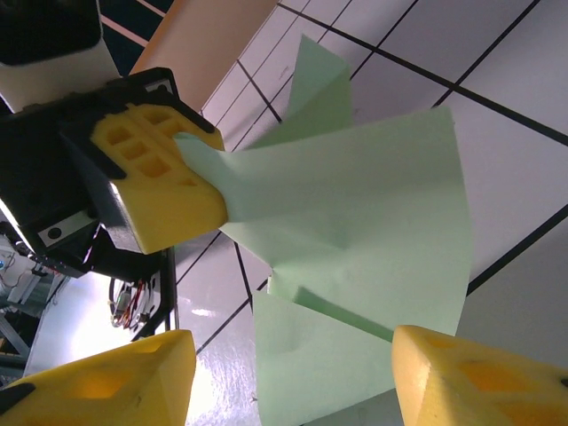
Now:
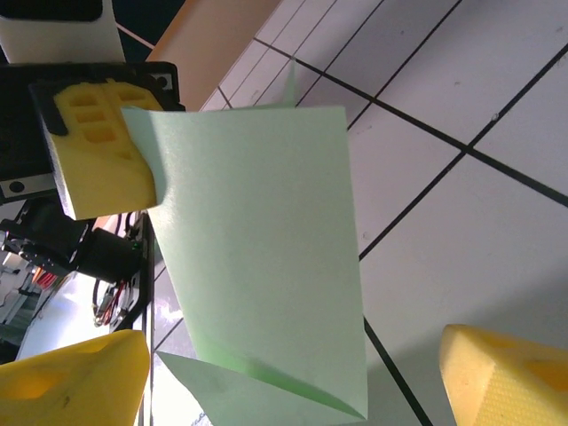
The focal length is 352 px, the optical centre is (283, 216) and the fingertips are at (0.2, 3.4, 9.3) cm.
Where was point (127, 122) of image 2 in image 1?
[182, 152]
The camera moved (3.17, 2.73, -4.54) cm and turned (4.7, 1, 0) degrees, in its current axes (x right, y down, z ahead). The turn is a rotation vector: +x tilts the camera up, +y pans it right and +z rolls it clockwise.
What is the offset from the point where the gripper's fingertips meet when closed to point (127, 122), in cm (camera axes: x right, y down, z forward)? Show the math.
In image 1: (182, 152)
Lens distortion: small
Without the rotation = (182, 152) rotated by (-4.7, -1, 0) degrees = (177, 181)
Parallax in y = 181 - 122 = 59 px
Pixels from centre = 181 - 216 = -35 px
Depth = (focal length * move down - pixels from centre * move ahead) / parallax = (352 * 2.73 - (-35) * (-4.54)) / 59 = (960.96 - 158.9) / 59 = 802.06 / 59 = 13.6 cm
Right of the camera = (x - centre x) * depth / focal length = (127 - 283) * 13.6 / 352 = -6.0 cm
Down from the camera = (y - centre y) * depth / focal length = (122 - 216) * 13.6 / 352 = -3.6 cm
From the fingertips = (right, down, depth) - fingertips = (-6.0, -3.6, 13.6) - (0.2, 3.4, 9.3) = (-6.2, -7.0, 4.3) cm
Would the fingertips close on that exact spot? no
